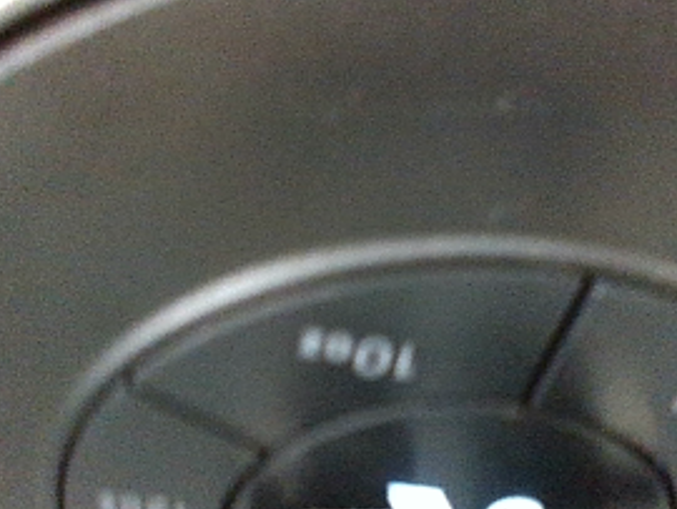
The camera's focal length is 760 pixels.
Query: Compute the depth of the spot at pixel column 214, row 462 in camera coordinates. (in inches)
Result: 2.4 in
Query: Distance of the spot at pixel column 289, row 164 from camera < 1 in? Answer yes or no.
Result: no
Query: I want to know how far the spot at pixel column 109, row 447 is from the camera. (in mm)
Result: 60 mm
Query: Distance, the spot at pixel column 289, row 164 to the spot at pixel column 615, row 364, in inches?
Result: 1.1 in
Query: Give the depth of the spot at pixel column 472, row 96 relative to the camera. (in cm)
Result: 4.1 cm
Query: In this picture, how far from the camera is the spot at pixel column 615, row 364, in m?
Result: 0.053 m
